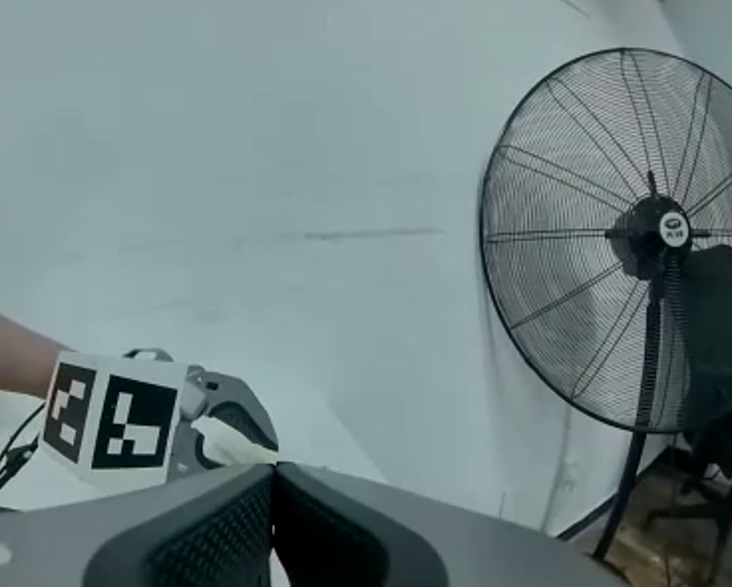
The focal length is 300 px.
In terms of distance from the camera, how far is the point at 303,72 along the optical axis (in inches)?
20.91

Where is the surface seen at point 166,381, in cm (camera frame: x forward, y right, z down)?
(14.0, -11.2, 5.0)

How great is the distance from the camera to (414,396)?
596 mm

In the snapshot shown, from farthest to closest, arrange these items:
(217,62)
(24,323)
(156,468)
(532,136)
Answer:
(532,136) → (217,62) → (24,323) → (156,468)

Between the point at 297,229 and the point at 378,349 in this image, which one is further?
the point at 378,349

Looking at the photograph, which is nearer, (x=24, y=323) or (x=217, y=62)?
(x=24, y=323)

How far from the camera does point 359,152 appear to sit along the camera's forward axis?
0.567 meters

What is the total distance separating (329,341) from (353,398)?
0.395ft

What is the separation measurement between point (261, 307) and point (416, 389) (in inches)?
13.57

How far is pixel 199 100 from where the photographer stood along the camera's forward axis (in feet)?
1.492

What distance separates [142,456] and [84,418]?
4.0 centimetres

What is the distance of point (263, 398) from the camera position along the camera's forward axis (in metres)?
0.483

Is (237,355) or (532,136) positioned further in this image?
(532,136)

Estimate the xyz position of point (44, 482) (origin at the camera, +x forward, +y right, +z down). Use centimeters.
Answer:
(29.3, -59.2, 36.6)

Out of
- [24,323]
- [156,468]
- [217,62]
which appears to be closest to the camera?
[156,468]

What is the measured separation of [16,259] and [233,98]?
0.515m

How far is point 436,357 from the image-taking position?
617 millimetres

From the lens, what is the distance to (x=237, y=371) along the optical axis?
46.8cm

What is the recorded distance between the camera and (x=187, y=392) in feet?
0.528

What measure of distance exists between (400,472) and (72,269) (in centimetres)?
75.4

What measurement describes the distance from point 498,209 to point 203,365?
2.192 ft

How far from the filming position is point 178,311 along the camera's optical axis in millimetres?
433

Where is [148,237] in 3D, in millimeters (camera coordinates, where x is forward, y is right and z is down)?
(417, -359, -104)
